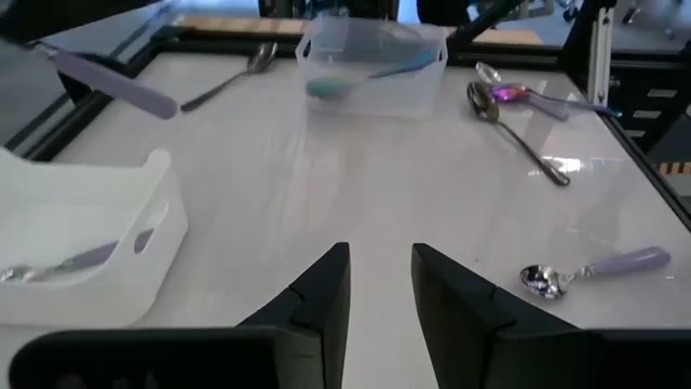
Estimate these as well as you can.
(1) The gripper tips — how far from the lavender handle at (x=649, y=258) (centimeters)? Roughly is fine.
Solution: Approx. 36 centimeters.
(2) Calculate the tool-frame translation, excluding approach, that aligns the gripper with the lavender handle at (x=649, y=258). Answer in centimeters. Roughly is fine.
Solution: Right: 28 centimeters, then down: 11 centimeters.
